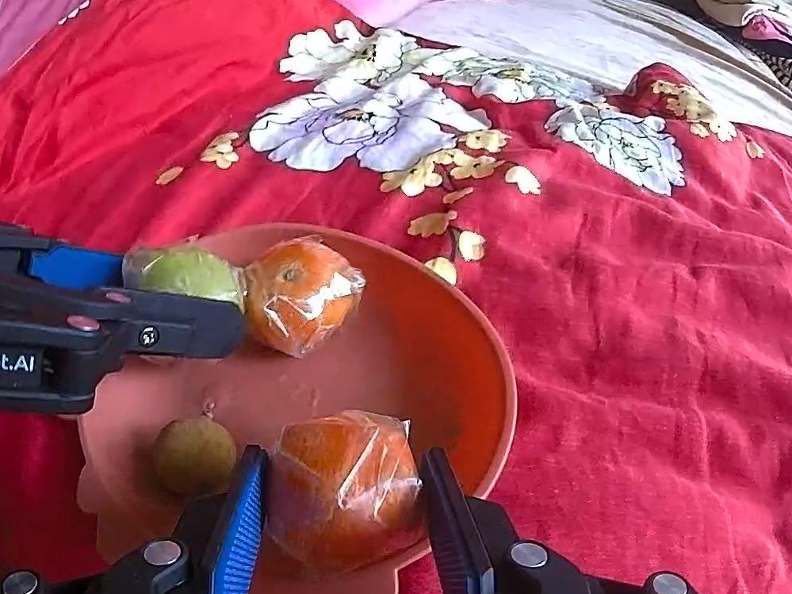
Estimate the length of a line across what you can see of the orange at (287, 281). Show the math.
Real span: about 3.8 cm
Edge pixels: (264, 253), (331, 333)
Span in pixels = sqrt((331 - 264)^2 + (333 - 253)^2) = 104 px
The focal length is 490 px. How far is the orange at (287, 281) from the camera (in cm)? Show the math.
Distance = focal length * real span / span in pixels = 490 * 3.8 / 104 = 17.9 cm
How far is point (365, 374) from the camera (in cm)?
17.2
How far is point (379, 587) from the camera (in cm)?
10.8
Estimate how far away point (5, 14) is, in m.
0.288
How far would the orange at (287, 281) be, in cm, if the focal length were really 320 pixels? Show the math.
Distance = focal length * real span / span in pixels = 320 * 3.8 / 104 = 11.7 cm
